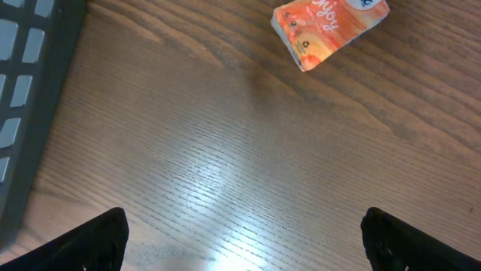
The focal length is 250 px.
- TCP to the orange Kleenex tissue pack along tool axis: 0.12 m
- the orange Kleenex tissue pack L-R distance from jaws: 0.06 m right
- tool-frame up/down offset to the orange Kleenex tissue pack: 0.07 m up
